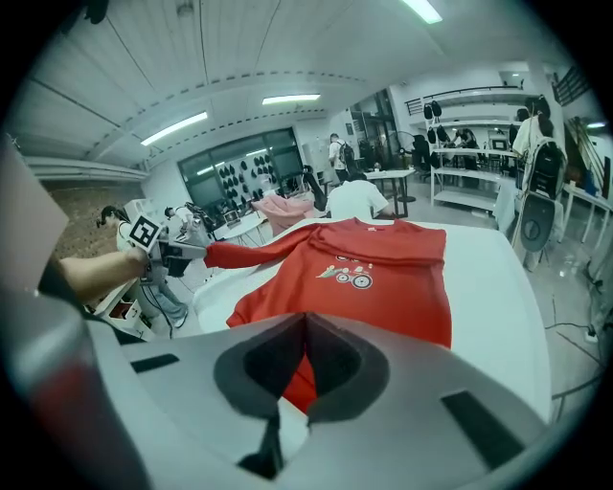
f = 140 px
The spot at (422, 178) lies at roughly 110.4 in from the camera.
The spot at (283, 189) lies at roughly 175.3 in from the camera.
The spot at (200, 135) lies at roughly 105.5 in from the camera.
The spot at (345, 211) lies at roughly 45.1 in from the camera.
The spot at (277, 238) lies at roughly 24.4 in from the camera.
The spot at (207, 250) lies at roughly 13.1 in from the camera.
